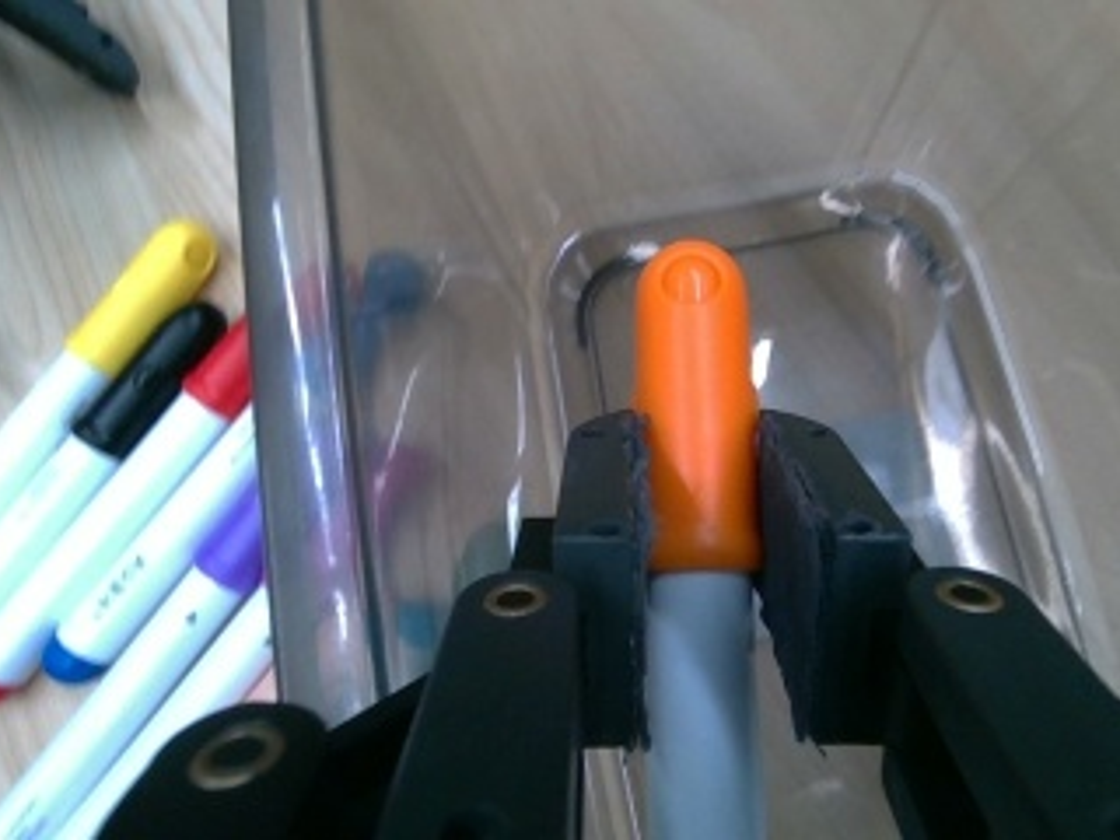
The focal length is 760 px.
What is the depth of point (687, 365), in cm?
10.7
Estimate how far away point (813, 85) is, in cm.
22.9
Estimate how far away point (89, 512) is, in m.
0.190
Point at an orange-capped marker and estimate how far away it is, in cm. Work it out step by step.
Location: (694, 397)
Endpoints: (635, 407), (757, 407)
Span in the image = 757 - 635 = 122 px
True span ≈ 1.8 cm
Distance from the camera = focal length · true span / span in the image = 760 · 1.8 / 122 = 11.2 cm
